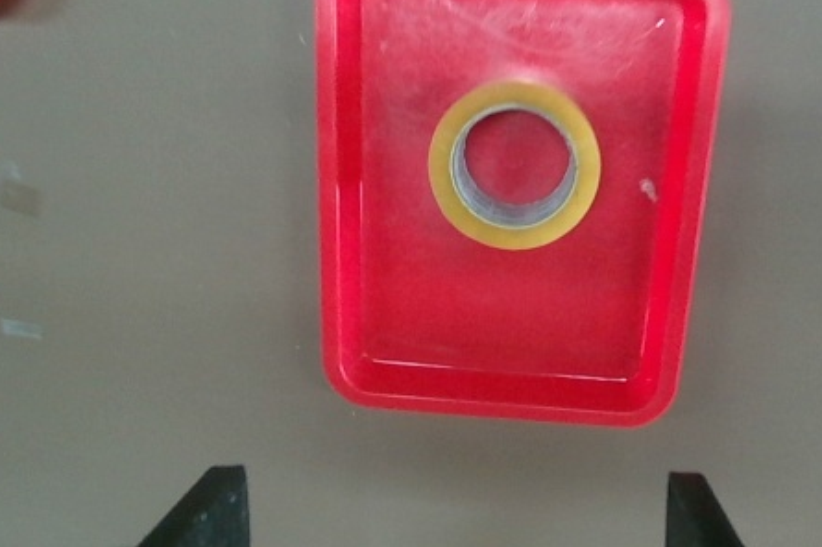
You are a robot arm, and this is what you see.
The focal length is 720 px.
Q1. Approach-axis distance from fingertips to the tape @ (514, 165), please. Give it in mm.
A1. 362 mm

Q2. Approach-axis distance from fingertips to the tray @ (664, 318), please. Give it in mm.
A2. 354 mm

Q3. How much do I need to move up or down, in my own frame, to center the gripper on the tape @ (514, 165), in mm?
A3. 64 mm up

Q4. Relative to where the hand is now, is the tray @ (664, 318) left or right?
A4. right

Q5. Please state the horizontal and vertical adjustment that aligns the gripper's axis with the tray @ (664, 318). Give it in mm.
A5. 126 mm right; 48 mm down

